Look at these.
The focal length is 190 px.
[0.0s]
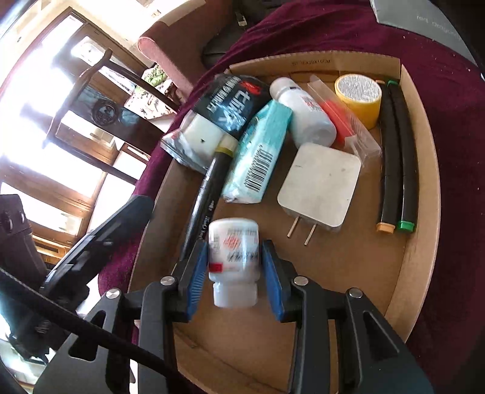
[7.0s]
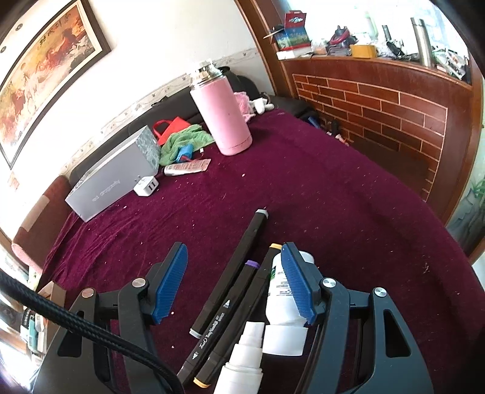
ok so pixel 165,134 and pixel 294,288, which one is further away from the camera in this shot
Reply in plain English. Probably pixel 165,134.
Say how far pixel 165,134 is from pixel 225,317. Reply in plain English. That's roughly 116.4 cm.
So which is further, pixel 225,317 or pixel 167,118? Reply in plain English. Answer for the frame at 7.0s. Pixel 167,118 lies farther out.
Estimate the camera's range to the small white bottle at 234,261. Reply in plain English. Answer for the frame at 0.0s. Roughly 10.3 cm from the viewpoint.
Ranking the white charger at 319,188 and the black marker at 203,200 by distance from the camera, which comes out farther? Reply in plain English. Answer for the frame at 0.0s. That's the black marker.
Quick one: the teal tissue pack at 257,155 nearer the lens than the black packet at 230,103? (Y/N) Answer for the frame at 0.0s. Y.
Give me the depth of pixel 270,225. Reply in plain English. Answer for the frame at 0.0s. Approximately 13.8 cm.
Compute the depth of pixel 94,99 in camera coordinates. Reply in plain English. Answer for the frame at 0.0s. Depth: 46.4 cm.
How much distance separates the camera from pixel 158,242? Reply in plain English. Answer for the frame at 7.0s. 24.1 cm from the camera.
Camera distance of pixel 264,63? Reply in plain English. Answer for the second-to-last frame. The depth is 16.4 cm.
